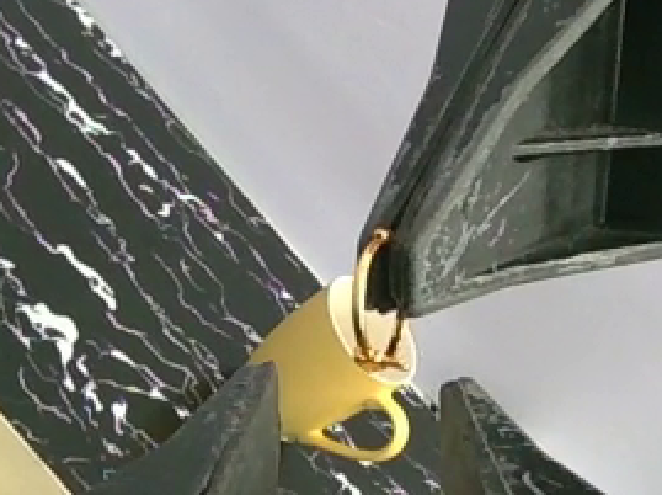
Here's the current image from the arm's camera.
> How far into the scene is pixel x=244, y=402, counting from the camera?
0.123 m.
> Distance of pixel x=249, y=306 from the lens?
Close to 0.717 m.
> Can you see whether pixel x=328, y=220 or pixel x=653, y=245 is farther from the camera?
Pixel x=328, y=220 is deeper.
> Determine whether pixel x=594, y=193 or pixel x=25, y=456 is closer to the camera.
Pixel x=594, y=193 is closer.
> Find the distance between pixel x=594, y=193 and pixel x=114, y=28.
Approximately 0.662 m.
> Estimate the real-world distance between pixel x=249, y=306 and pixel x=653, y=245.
Roughly 0.540 m in a straight line.
